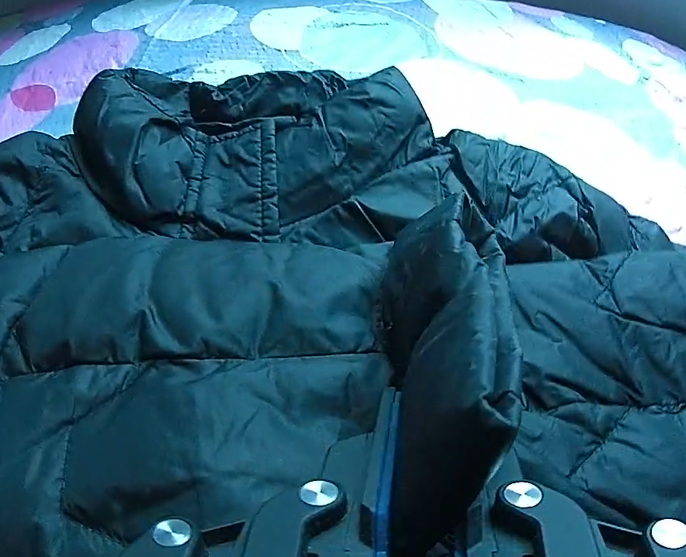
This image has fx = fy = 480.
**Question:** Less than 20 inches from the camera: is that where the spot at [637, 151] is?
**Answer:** yes

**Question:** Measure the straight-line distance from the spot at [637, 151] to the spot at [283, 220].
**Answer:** 10.7 inches

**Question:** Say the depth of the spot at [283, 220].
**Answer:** 8.1 inches

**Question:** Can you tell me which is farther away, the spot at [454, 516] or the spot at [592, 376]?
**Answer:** the spot at [592, 376]

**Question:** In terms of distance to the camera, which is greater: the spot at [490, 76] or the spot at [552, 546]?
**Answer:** the spot at [490, 76]

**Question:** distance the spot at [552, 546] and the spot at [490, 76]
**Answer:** 14.0 inches

